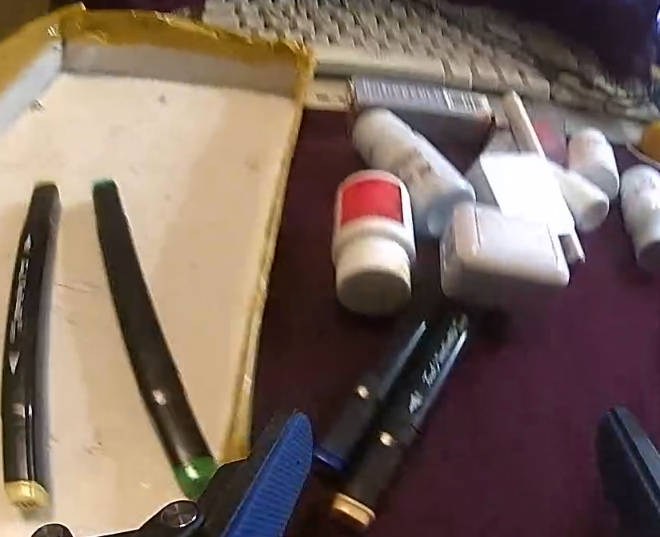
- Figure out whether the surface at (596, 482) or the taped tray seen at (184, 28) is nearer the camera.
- Checking the taped tray seen at (184, 28) against the surface at (596, 482), the one with less depth is the surface at (596, 482).
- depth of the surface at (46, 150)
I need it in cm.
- From where the picture was taken, the surface at (46, 150) is about 23.2 cm away.
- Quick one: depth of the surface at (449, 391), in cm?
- Along the camera's viewing axis, the surface at (449, 391) is 17.8 cm out.
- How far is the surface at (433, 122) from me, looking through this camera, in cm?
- In camera coordinates, the surface at (433, 122) has a depth of 28.5 cm.
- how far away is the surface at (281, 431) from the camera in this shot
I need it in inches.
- Looking through the camera, the surface at (281, 431) is about 4.1 in away.
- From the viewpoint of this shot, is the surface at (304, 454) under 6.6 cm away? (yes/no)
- no
